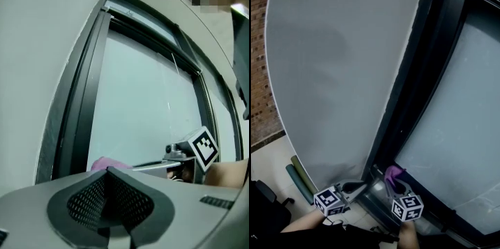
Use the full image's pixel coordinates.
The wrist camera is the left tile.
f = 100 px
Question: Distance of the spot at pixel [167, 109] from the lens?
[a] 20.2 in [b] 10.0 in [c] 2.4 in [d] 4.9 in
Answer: [a] 20.2 in

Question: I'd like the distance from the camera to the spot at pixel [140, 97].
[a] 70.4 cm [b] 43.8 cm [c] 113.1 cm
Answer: [b] 43.8 cm

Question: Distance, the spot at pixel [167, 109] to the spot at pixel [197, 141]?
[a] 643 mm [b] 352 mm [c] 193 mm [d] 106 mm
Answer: [b] 352 mm

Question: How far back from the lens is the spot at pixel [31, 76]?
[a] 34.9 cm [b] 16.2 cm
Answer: [b] 16.2 cm

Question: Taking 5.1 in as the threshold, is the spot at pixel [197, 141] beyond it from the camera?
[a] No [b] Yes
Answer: [b] Yes

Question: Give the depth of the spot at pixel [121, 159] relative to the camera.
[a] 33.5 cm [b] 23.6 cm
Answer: [a] 33.5 cm

